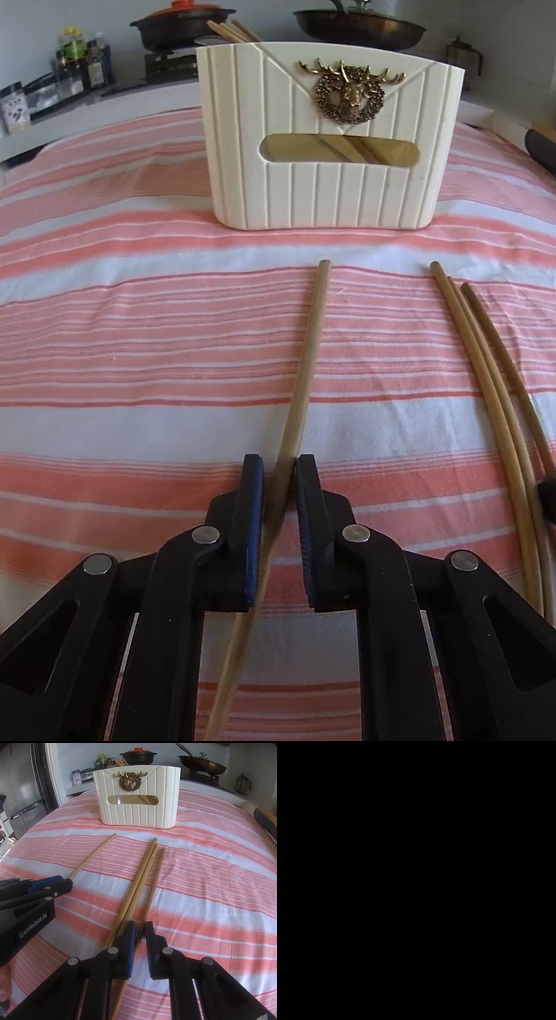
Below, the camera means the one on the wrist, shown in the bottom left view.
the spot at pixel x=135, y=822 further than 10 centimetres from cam yes
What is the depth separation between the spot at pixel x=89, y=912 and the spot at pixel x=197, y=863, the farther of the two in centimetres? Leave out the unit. 4.1
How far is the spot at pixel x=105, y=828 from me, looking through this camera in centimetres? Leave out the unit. 25.2
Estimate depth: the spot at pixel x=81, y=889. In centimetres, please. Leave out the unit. 15.6
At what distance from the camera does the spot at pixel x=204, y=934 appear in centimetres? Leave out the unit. 11.4
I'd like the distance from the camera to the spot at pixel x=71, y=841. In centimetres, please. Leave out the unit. 23.0
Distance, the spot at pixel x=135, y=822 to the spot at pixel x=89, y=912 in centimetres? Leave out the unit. 18.9
